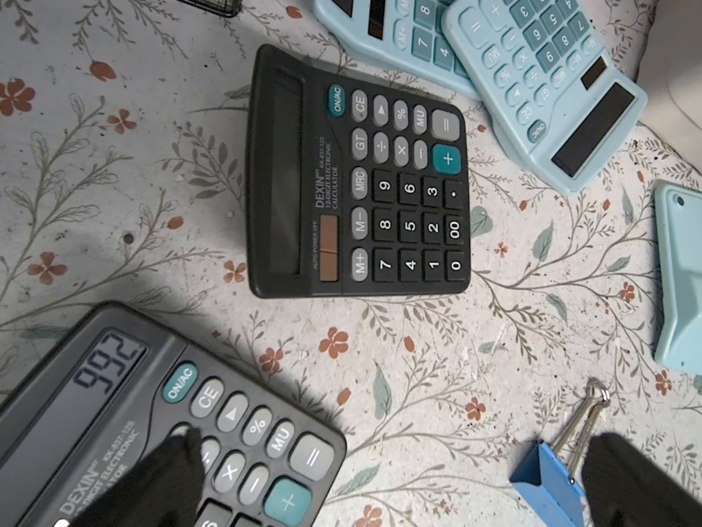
[request] the depth at pixel (233, 520)? Answer in centimeters. Number only.
[reply] 21.0
[request] Estimate the real-world distance between pixel (29, 521) and pixel (233, 520). Answer in centimeters. Number only.
[reply] 7.9
[request] Ranking pixel (493, 244) and pixel (0, 5) by distance from the camera, which comes out farther?
[reply] pixel (493, 244)
[request] How do pixel (29, 521) and pixel (202, 279) compare, which is closer to the camera?
[reply] pixel (29, 521)
[request] How long would a straight line from pixel (354, 371) to pixel (202, 279) be? Answer in centimeters. Number only.
[reply] 9.9
[request] What's the distance to pixel (354, 371) from the camera position? Answer in centimeters. Number only.
[reply] 24.7
